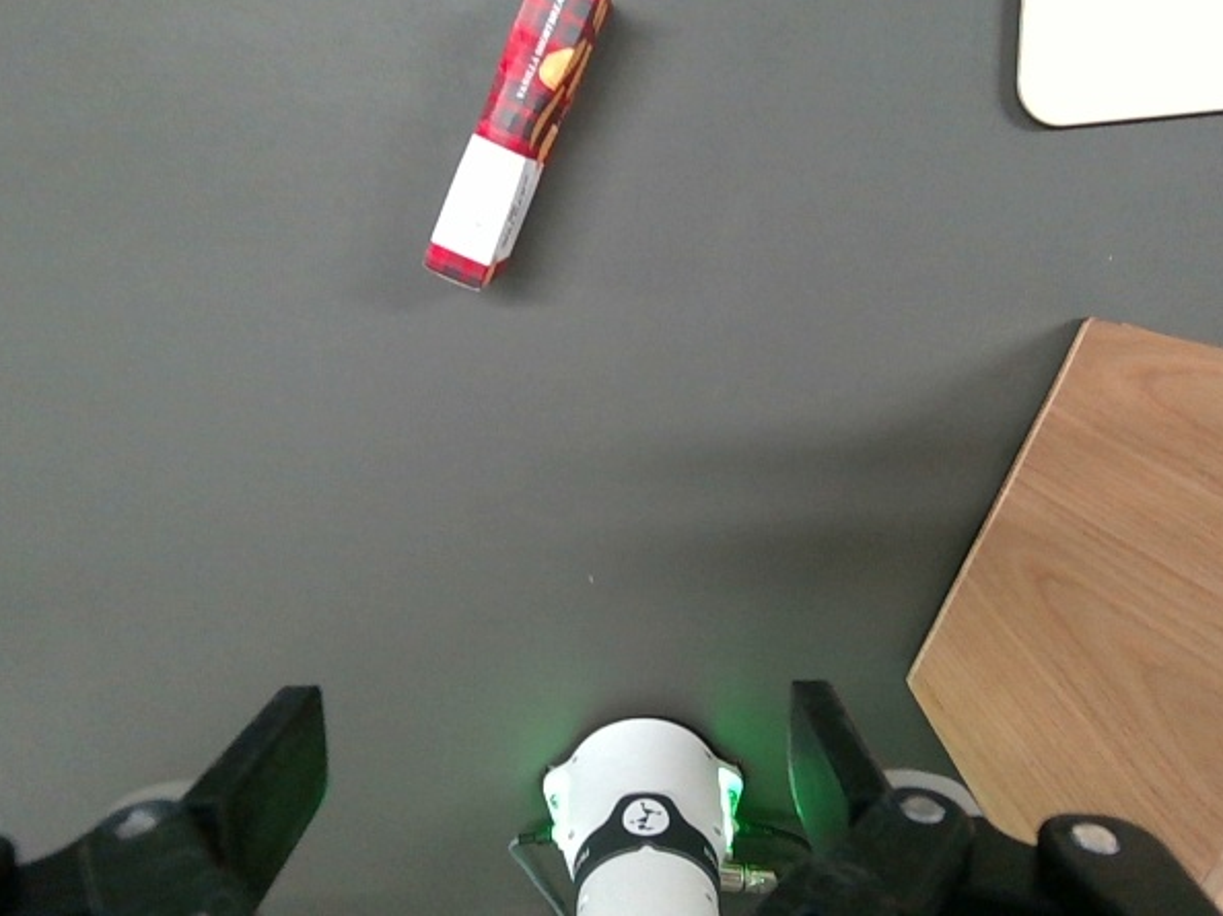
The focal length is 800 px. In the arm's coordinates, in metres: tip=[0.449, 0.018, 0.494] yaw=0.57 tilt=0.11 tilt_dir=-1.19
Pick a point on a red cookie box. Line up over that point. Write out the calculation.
Red cookie box: pixel (519, 114)
Going straight down, the gripper lands at: (604, 330)
Offset right in the picture ≈ -0.049 m
Offset up in the picture ≈ 0.151 m
Picture right, in the arm's axes = (cos(yaw), sin(yaw)) = (cos(0.57), sin(0.57)) = (0.842, 0.540)
Picture up, in the arm's axes = (-sin(yaw), cos(yaw)) = (-0.540, 0.842)
Move = offset right × picture right + offset up × picture up = -0.049 × (0.842, 0.540) + 0.151 × (-0.540, 0.842) = (-0.123, 0.101) m
New position = tip + move = (0.449, 0.018) + (-0.123, 0.101) = (0.326, 0.119) m
Distance to move = √((-0.123)² + 0.101²) = 0.159 m
Lined up already (within 0.02 m)? 0.159 ≥ 0.02, so no
